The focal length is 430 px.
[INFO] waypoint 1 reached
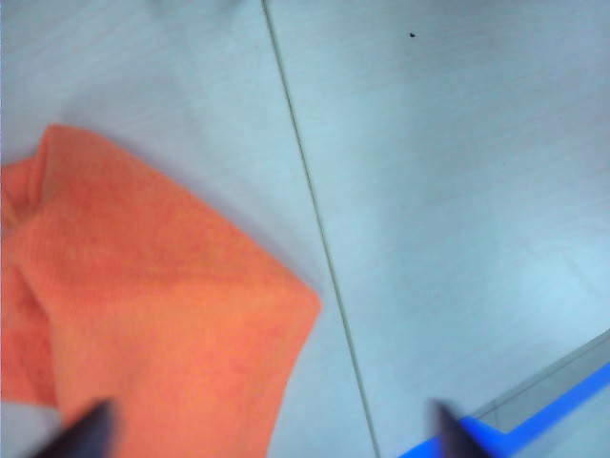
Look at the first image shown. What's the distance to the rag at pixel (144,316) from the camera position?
Around 23.3 cm.
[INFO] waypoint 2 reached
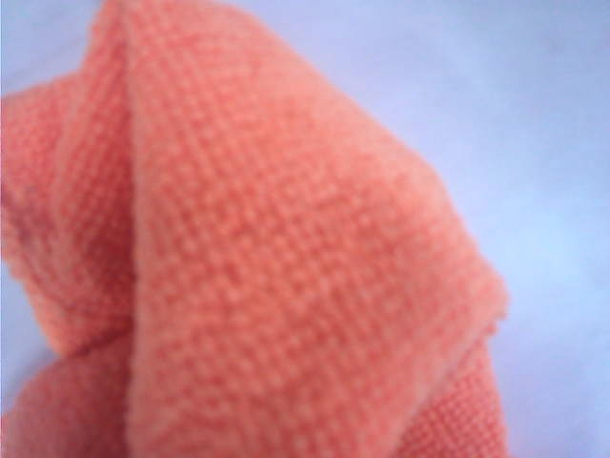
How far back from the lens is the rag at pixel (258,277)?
Around 6.2 cm.
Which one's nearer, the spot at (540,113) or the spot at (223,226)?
The spot at (223,226).
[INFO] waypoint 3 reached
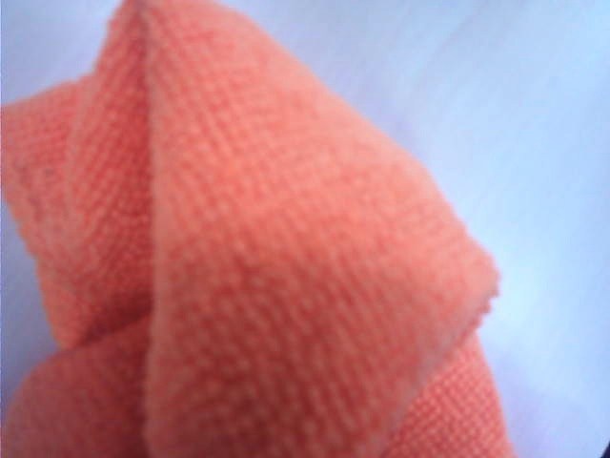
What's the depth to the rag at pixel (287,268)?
Around 6.5 cm.
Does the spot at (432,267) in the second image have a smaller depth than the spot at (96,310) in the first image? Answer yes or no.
Yes.
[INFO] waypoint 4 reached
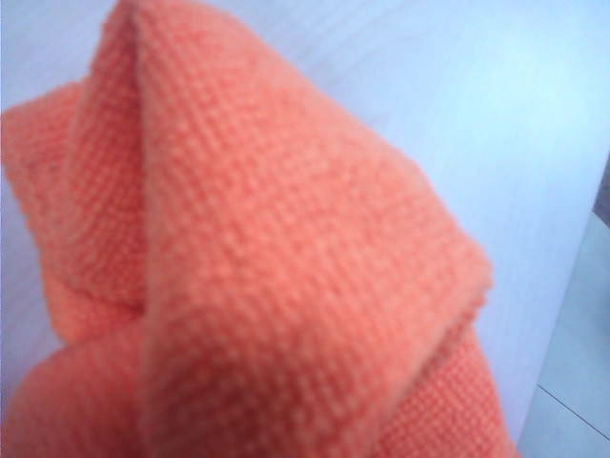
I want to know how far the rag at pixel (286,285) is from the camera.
Around 6.2 cm.
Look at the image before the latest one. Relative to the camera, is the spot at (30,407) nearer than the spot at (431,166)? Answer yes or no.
Yes.
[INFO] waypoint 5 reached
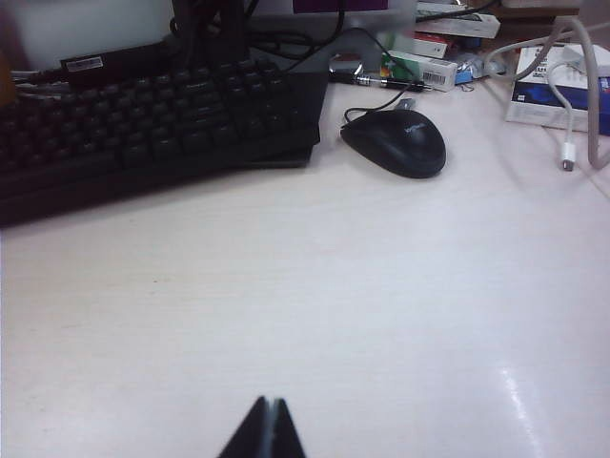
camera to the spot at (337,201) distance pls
Around 34.7 cm.
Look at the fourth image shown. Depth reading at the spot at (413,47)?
Around 14.6 cm.
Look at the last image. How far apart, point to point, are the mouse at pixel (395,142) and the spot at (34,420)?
Around 30.4 cm.
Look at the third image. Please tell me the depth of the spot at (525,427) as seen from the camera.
Around 13.2 cm.
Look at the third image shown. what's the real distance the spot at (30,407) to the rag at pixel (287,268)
Around 5.5 cm.
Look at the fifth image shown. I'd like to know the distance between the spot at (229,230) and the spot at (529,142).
Around 28.7 cm.
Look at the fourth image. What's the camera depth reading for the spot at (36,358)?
Around 8.9 cm.
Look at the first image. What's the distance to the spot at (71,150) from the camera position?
Around 21.8 cm.
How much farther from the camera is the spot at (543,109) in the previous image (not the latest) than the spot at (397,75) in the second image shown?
8.6 cm.
